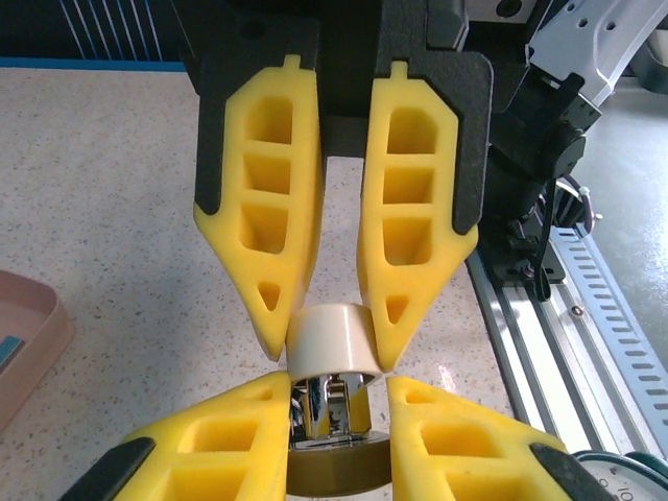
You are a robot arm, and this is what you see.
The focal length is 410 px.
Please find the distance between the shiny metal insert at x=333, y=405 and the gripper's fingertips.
Roughly 0.3 in.
